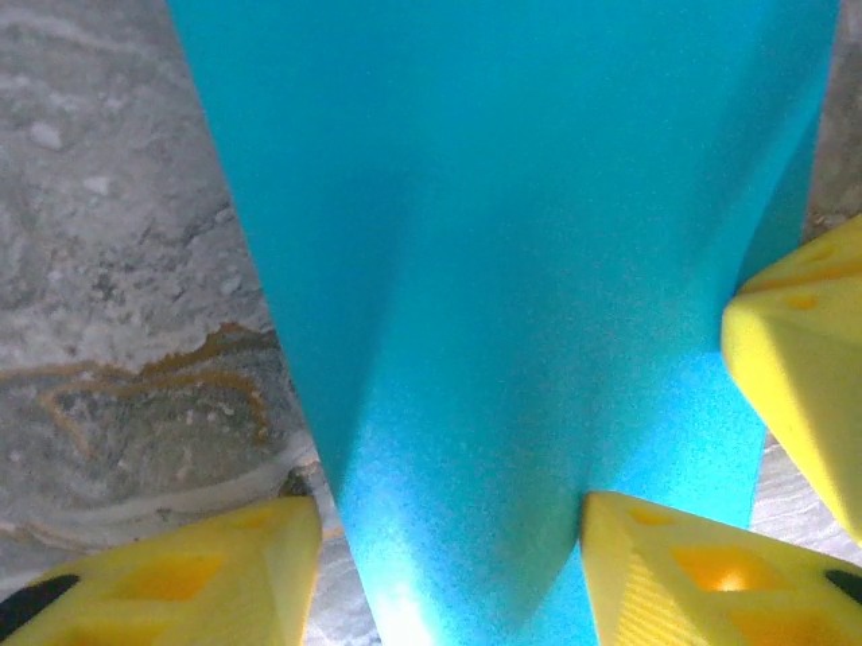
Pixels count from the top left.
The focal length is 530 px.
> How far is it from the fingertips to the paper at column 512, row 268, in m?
0.047
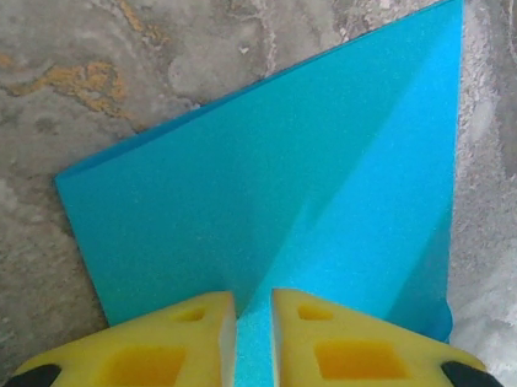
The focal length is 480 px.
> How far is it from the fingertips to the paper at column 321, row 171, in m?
0.032
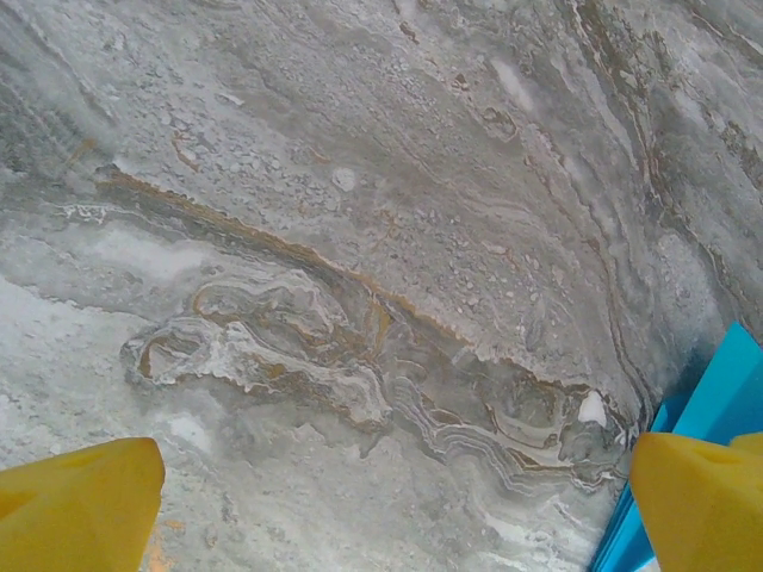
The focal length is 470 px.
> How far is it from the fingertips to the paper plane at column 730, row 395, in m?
0.274
